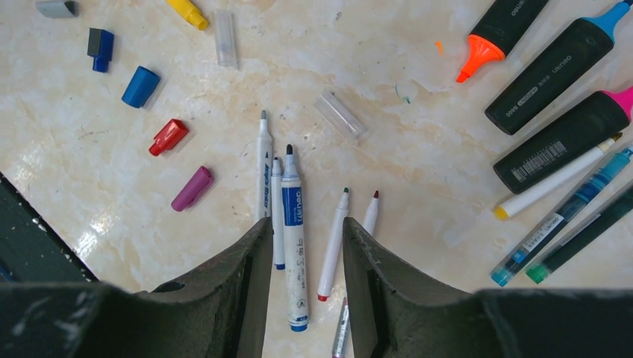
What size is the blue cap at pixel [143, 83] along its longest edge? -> 1.3 inches
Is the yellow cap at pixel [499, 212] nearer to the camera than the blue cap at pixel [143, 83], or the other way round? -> the yellow cap
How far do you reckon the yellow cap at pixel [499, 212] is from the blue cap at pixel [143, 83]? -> 11.0 inches
